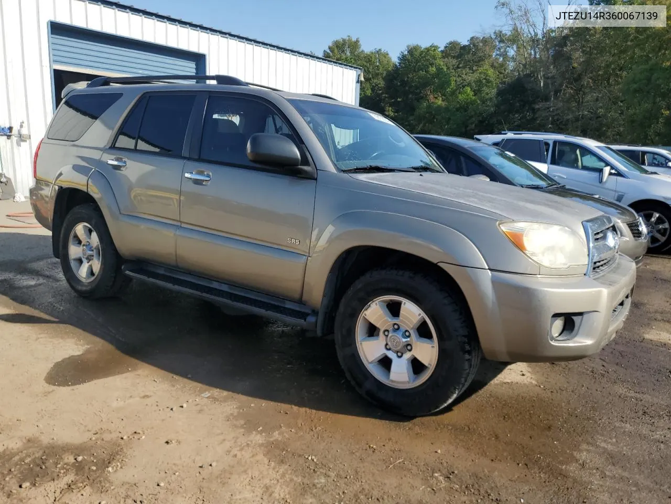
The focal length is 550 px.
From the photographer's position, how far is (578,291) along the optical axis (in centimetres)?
289

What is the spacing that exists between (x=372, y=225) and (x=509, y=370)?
1.69 meters

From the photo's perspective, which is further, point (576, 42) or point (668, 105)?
point (576, 42)

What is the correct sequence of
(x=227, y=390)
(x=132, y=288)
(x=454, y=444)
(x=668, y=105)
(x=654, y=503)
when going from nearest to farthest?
(x=654, y=503) → (x=454, y=444) → (x=227, y=390) → (x=132, y=288) → (x=668, y=105)

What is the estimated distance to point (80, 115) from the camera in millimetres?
5152

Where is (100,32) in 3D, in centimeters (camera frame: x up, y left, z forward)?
(468, 503, 1180)

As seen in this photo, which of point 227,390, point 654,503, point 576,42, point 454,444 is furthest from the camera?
point 576,42

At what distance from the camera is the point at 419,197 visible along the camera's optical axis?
3197mm

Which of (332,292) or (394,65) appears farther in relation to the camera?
(394,65)

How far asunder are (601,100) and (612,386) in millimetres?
30610

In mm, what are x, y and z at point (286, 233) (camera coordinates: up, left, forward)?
(117, 317, 3566)

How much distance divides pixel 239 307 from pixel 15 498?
1711 millimetres

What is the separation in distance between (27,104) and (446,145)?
856 cm

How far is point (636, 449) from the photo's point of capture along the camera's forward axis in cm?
297

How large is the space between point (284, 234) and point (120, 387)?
1417mm

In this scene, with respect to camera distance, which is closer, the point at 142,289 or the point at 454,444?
the point at 454,444

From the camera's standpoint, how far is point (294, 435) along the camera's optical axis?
299cm

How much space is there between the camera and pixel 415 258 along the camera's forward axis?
126 inches

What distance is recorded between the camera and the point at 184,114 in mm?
4348

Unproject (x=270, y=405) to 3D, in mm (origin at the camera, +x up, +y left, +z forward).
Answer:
(-923, 390, 3322)

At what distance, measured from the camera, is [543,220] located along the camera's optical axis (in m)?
3.02

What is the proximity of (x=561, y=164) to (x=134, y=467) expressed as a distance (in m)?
8.53

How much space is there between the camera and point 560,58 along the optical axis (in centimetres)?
3316
